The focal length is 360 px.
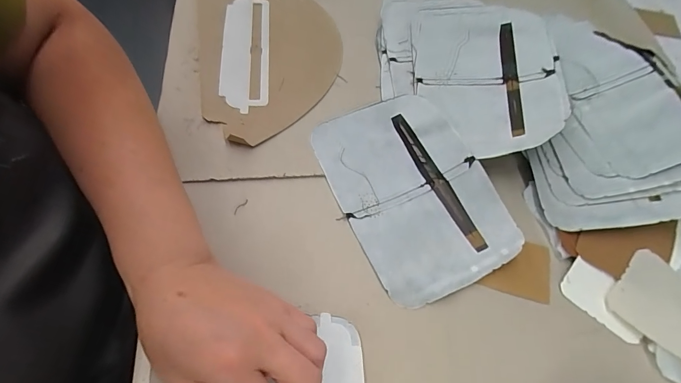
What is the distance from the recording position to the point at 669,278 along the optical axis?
0.30m

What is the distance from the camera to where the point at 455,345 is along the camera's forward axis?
27.8 cm

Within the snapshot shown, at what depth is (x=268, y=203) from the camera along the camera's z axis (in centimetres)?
32.1

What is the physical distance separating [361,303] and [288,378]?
8.9 cm

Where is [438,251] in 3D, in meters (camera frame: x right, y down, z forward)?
(0.084, 0.052, 0.309)

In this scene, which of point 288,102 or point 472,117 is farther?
point 288,102

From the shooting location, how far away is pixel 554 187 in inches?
13.00

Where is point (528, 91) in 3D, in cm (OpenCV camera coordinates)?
(18.5, -9.9, 35.1)

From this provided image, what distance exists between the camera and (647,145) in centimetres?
32.2

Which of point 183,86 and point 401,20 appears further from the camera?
point 401,20

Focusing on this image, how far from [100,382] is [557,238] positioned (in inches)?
17.72

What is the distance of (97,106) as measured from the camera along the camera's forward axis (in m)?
0.25

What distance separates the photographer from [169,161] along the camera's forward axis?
0.915 ft

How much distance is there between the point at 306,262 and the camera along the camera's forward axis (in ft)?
0.98

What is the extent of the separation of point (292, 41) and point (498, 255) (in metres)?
0.33

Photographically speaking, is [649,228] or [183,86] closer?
[649,228]

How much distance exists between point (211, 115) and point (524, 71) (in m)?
0.32

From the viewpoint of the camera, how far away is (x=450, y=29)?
0.41m

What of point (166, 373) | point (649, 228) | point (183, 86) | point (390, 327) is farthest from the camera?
point (183, 86)

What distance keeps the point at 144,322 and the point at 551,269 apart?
31.8 cm

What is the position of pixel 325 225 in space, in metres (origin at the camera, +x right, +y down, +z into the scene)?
(-0.013, 0.030, 0.317)

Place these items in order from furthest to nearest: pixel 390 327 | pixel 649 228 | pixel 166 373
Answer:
pixel 649 228 > pixel 390 327 > pixel 166 373

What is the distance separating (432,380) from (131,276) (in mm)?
225
